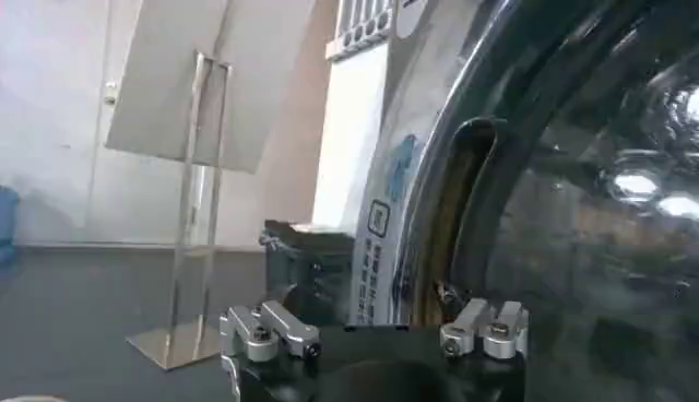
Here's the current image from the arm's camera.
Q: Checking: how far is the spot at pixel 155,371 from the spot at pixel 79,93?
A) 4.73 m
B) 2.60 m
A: B)
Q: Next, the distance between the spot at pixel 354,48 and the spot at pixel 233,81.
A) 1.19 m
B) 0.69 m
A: B)
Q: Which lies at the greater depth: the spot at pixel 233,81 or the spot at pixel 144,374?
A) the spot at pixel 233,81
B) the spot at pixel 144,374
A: A)
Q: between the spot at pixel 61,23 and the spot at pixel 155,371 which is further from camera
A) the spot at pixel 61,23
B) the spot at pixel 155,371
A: A)
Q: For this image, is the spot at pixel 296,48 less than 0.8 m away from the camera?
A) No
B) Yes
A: A)
